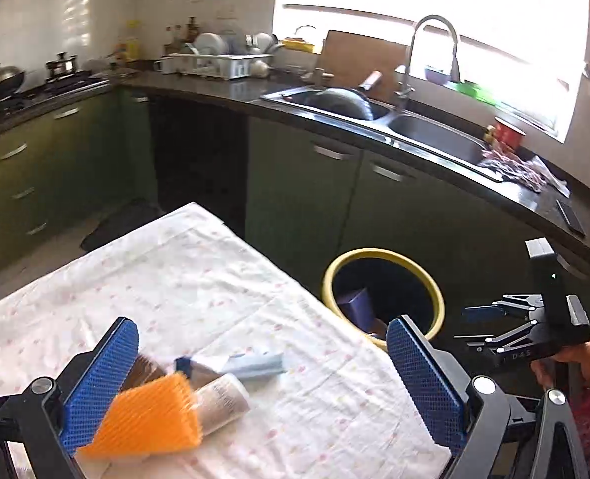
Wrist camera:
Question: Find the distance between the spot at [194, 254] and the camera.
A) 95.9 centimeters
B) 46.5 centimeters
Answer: B)

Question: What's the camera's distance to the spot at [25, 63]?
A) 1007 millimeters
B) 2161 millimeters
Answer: A)

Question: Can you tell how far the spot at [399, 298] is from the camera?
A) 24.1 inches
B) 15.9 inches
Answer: A)

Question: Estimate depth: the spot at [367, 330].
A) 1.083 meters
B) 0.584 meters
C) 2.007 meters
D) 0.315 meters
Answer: B)

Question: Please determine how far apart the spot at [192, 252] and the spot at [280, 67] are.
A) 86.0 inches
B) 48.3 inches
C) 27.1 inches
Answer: B)

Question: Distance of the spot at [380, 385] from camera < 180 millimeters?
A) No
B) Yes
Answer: A)

